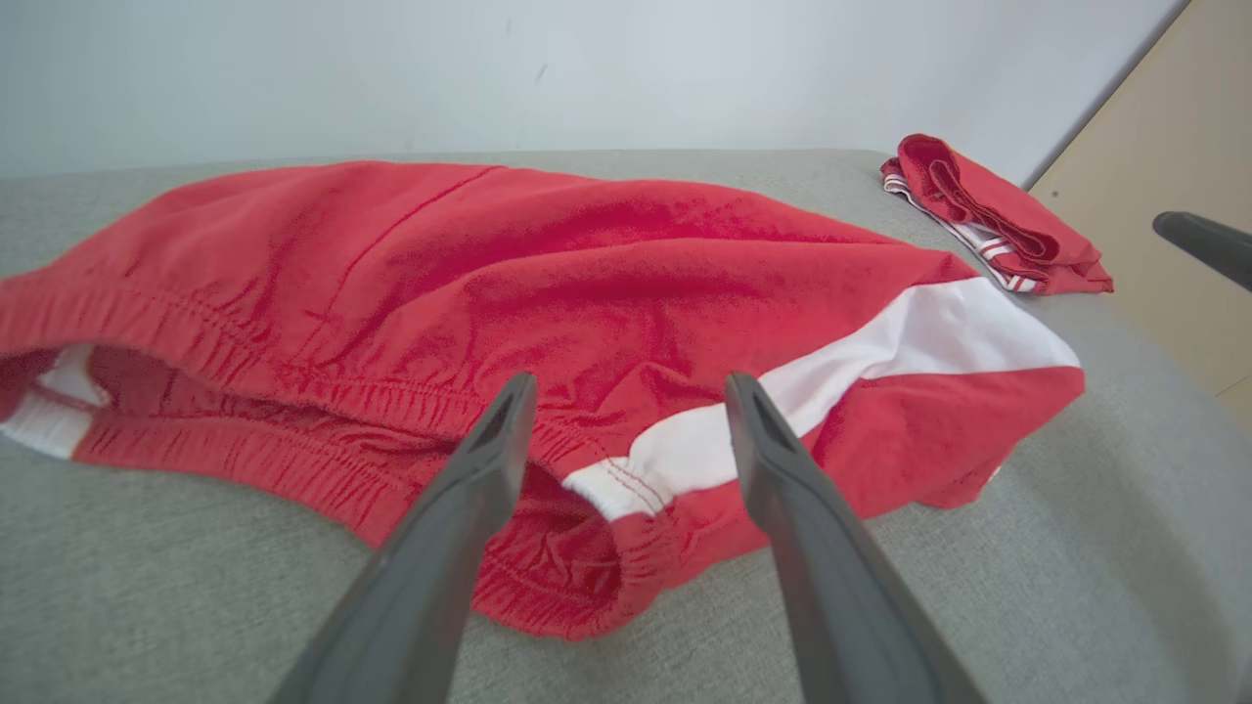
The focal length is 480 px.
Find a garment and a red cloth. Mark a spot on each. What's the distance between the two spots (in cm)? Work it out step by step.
Garment: pixel (271, 340), depth ~ 12.9 cm
Red cloth: pixel (962, 194), depth ~ 37.1 cm
Gap in the image plane ~ 38.7 cm
Depth gap = 37.1 - 12.9 = 24.2 cm
Total distance = sqrt(gap in the image plane**2 + depth gap**2) = sqrt(38.7**2 + 24.2**2) = 45.6 cm
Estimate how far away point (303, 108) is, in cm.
34.5
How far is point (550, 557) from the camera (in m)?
0.135
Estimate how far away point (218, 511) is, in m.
0.125
